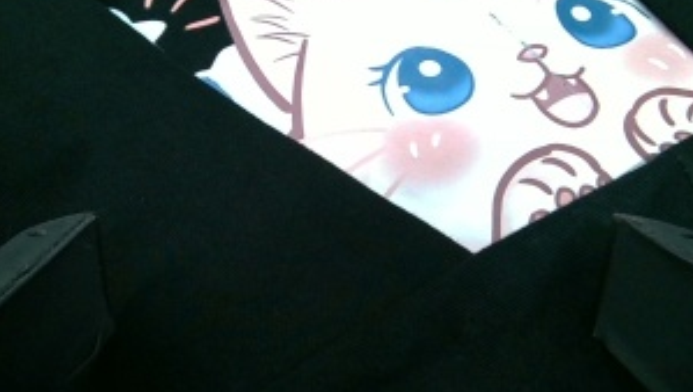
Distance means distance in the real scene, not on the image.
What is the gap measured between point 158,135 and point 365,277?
5.1cm

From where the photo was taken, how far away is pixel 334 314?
87mm

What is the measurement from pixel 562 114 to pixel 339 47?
55 mm

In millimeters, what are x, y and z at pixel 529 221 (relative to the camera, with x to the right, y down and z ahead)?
(34, 5, 96)

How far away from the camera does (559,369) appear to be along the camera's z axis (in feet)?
0.276

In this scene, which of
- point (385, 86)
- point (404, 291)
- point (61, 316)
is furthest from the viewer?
point (385, 86)

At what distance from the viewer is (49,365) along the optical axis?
0.064 m

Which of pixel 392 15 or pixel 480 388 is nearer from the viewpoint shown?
pixel 480 388

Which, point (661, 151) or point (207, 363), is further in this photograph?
point (661, 151)

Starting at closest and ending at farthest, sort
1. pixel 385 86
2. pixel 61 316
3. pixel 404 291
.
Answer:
1. pixel 61 316
2. pixel 404 291
3. pixel 385 86

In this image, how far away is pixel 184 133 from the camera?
0.333ft

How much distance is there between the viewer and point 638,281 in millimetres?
79

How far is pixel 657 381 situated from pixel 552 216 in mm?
31

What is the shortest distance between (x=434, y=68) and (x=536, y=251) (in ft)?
0.176

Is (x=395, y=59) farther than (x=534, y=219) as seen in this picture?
Yes

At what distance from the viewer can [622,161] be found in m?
0.106

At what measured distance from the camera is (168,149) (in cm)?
10.0

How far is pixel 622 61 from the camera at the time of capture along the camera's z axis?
0.424 ft

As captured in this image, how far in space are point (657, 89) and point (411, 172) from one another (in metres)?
0.065

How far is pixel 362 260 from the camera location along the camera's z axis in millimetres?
91

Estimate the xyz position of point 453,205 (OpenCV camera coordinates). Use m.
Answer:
(0.021, 0.002, 0.103)

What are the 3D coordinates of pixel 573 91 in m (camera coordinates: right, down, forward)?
(0.053, -0.025, 0.124)
